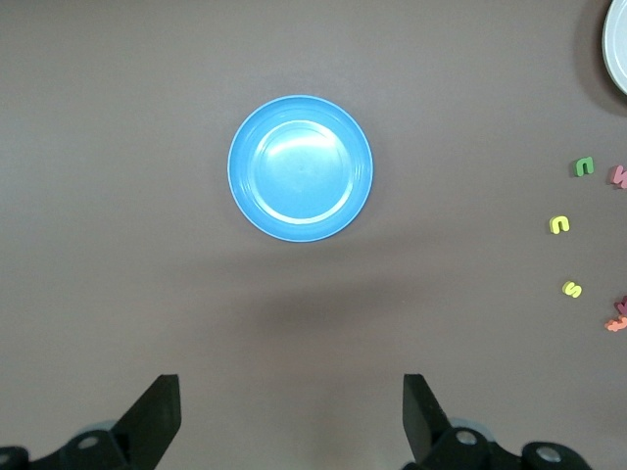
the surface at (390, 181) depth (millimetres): 542
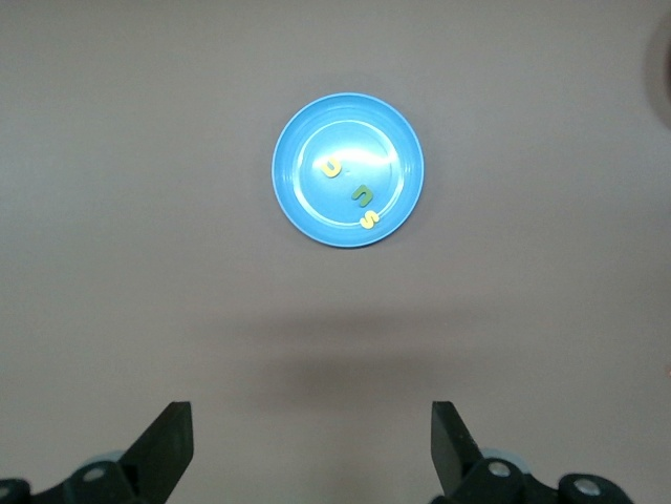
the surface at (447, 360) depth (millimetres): 571
